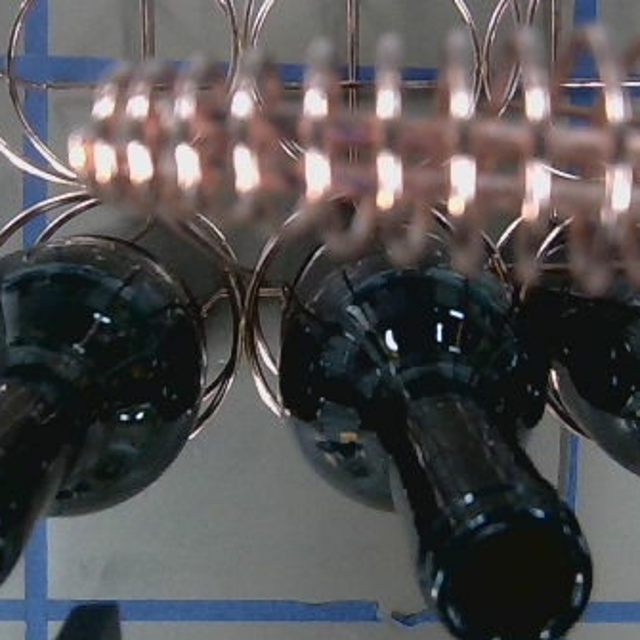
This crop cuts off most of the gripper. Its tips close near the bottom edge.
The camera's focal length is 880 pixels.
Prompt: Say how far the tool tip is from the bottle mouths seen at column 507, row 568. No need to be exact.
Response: It measures 3 cm.

